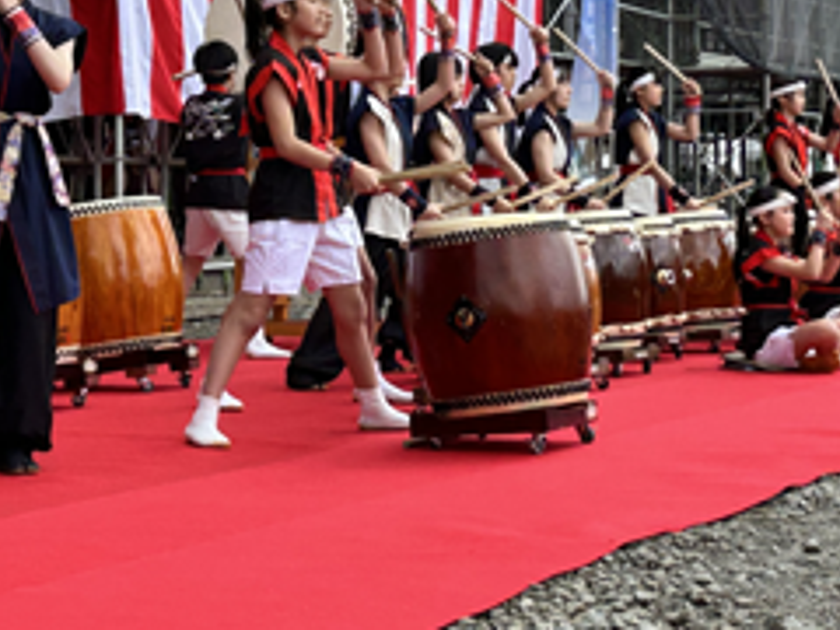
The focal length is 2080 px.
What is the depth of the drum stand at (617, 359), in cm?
979.7
